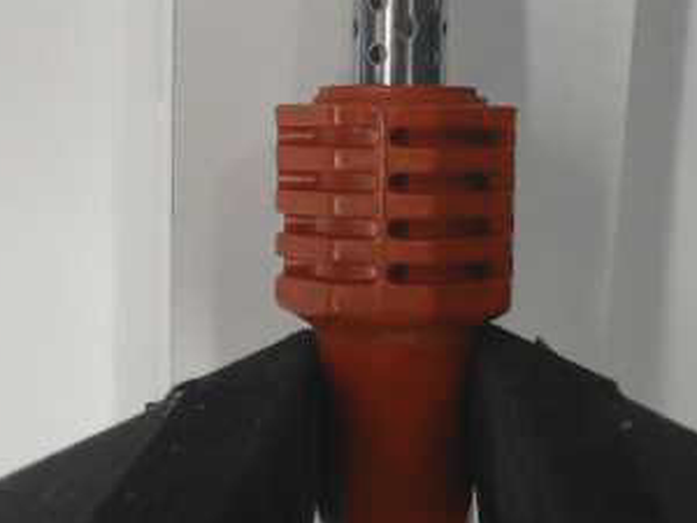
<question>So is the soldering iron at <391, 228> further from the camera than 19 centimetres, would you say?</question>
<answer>no</answer>
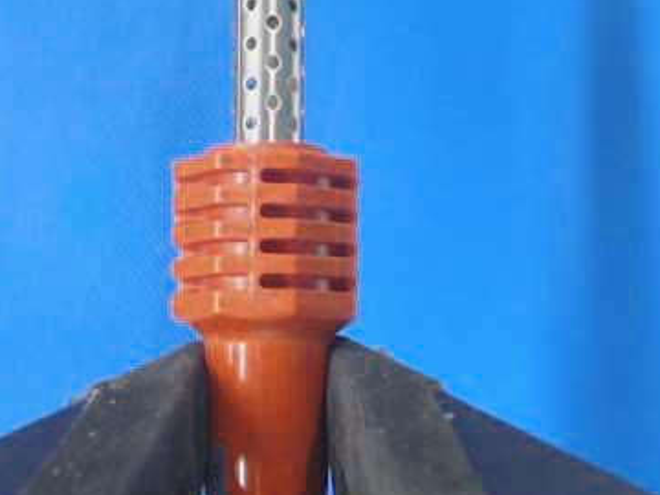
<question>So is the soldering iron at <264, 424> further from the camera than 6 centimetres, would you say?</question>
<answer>yes</answer>
